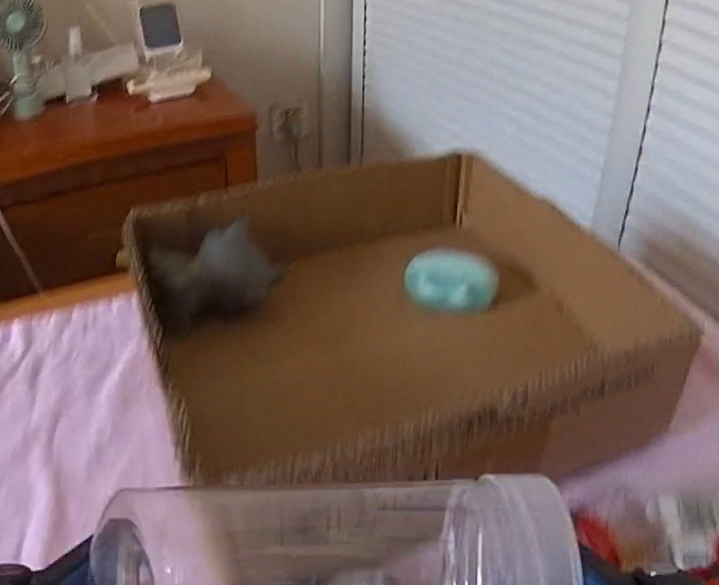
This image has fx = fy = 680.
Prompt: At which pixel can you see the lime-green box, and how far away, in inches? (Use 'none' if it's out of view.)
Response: none

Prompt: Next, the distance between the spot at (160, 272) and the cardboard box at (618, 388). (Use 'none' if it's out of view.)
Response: 10.2 inches.

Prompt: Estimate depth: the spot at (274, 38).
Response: 52.3 inches.

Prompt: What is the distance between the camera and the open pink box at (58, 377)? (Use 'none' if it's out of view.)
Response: none

